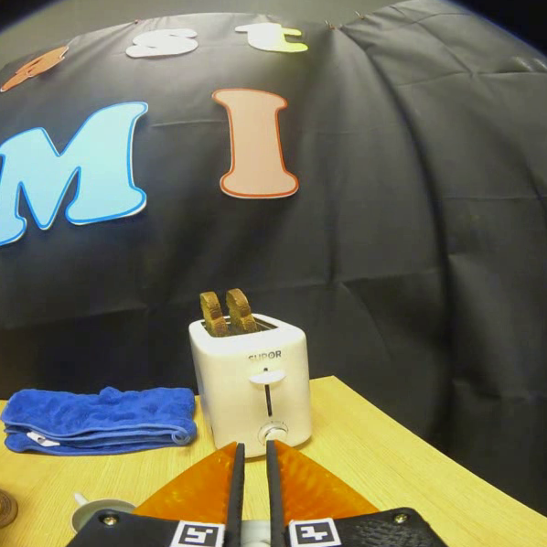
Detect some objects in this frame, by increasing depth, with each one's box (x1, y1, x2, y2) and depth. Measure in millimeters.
- white toaster: [188, 314, 311, 457], 298 mm
- blue towel: [1, 387, 197, 456], 364 mm
- colorful letter cutout: [212, 89, 299, 198], 500 mm

